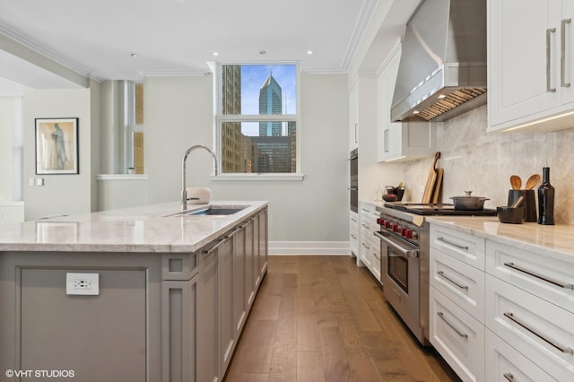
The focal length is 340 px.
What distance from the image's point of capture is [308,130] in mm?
5180

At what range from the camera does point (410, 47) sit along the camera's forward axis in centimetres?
294

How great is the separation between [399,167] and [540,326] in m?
3.29

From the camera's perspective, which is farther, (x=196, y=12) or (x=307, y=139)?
(x=307, y=139)

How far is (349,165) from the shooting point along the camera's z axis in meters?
5.13

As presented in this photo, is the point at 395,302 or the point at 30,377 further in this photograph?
the point at 395,302

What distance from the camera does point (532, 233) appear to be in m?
1.43

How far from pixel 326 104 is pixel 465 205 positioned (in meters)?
3.32

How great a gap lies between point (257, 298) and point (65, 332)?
2.02 m

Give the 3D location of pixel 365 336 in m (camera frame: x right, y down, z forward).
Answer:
(0.55, 1.01, 2.34)

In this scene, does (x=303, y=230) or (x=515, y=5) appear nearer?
(x=515, y=5)

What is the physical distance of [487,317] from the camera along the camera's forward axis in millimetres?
1486

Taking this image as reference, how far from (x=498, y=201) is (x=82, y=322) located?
8.33ft

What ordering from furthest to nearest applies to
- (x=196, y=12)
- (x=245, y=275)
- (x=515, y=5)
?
(x=196, y=12) > (x=245, y=275) > (x=515, y=5)

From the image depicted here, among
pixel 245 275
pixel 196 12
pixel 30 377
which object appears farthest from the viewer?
pixel 196 12

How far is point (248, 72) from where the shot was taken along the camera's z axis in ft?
18.1

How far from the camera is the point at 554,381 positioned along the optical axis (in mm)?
1096

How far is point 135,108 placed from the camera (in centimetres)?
586

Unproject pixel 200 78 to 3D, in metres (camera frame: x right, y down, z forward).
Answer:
(-1.35, -1.76, 5.27)

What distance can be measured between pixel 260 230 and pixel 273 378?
5.95ft

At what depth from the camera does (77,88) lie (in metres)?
5.34

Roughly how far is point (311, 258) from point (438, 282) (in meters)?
3.00

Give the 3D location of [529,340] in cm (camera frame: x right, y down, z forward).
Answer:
(88, 54, 122)
